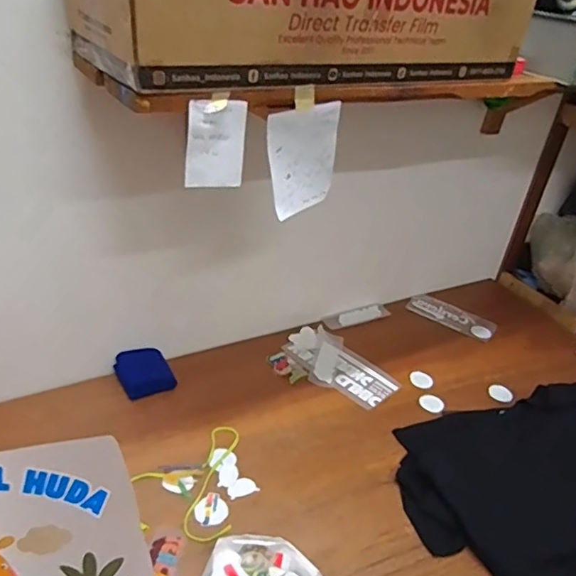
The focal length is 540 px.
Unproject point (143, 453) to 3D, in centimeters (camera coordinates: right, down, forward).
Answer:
(-27.9, 32.1, 101.3)

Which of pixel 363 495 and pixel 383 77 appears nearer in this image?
pixel 383 77

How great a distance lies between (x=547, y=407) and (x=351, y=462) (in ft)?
1.43

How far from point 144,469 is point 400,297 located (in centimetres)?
91.9

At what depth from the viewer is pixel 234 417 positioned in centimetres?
112.4

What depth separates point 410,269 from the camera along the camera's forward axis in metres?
1.59

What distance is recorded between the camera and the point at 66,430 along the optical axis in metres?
1.01

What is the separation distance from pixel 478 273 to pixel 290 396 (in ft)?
2.82

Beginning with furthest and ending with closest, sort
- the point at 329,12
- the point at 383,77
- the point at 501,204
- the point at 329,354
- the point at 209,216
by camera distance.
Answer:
the point at 501,204
the point at 329,354
the point at 209,216
the point at 383,77
the point at 329,12

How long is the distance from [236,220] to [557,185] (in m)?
1.06

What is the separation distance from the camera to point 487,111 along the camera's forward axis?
1389mm

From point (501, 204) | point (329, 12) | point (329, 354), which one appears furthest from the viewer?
point (501, 204)

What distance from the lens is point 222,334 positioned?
131.6 cm

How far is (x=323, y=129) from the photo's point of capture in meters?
0.81

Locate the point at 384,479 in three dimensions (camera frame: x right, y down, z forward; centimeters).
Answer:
(18.8, 37.4, 102.5)

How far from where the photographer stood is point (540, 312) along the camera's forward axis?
1.67 m

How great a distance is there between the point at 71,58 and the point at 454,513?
99.6 cm

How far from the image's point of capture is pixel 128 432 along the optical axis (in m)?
1.05

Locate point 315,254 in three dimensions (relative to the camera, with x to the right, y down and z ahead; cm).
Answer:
(6.6, -7.6, 135.0)

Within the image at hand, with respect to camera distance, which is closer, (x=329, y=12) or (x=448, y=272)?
(x=329, y=12)

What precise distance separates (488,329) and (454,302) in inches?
5.38

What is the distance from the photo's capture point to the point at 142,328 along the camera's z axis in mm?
1227

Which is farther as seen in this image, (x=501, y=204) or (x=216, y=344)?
(x=501, y=204)
